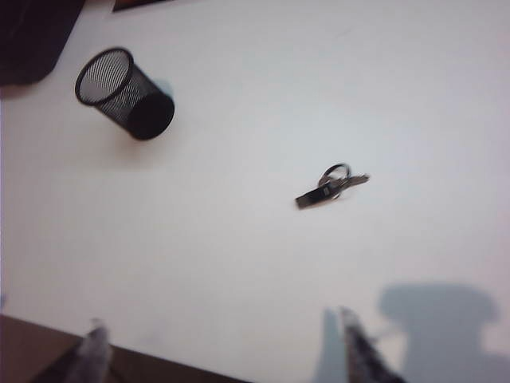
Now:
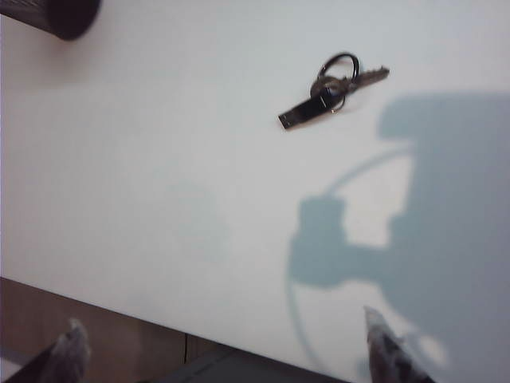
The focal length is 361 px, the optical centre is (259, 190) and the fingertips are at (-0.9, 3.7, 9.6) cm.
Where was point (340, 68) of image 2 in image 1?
[338, 172]
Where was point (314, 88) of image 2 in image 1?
[320, 182]
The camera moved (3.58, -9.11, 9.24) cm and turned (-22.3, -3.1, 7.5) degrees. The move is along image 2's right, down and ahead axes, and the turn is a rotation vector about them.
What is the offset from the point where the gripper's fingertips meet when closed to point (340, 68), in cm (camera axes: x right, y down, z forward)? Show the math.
Same point in image 1: (338, 172)
Lens distortion: small
Corrected for the turn = (338, 172) rotated by (22.3, 3.1, -7.5) degrees = (355, 6)
Shift in y = 6 - 68 = -62 px
Pixels from centre = 6 - 190 = -184 px
Depth = (focal length · move down - pixels from centre · move ahead) / shift = (361 · (-9.11) - (-184) · 9.24) / (-62) = (-3288.71 - (-1700.16)) / (-62) = -1588.55 / (-62) = 25.6 cm
Right of the camera = (x - centre x) · depth / focal length = (340 - 259) · 25.6 / 361 = 5.7 cm
Down from the camera = (y - centre y) · depth / focal length = (68 - 190) · 25.6 / 361 = -8.7 cm
Offset = (right, down, depth) - fingertips = (5.7, -8.7, 25.6) - (-0.9, 3.7, 9.6) = (6.6, -12.4, 16.0) cm
Would closing now pinch that exact spot? no
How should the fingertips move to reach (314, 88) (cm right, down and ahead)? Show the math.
Same point in image 1: (320, 182)
Lens distortion: small
Corrected for the turn = (320, 182) rotated by (22.3, 3.1, -7.5) degrees = (336, 21)
Shift in y = 21 - 88 = -67 px
Pixels from centre = 21 - 190 = -169 px
Depth = (focal length · move down - pixels from centre · move ahead) / shift = (361 · (-9.11) - (-169) · 9.24) / (-67) = (-3288.71 - (-1561.56)) / (-67) = -1727.15 / (-67) = 25.8 cm
Right of the camera = (x - centre x) · depth / focal length = (314 - 259) · 25.8 / 361 = 3.9 cm
Down from the camera = (y - centre y) · depth / focal length = (88 - 190) · 25.8 / 361 = -7.3 cm
Offset = (right, down, depth) - fingertips = (3.9, -7.3, 25.8) - (-0.9, 3.7, 9.6) = (4.8, -11.0, 16.2) cm
Would closing now pinch that exact spot? no
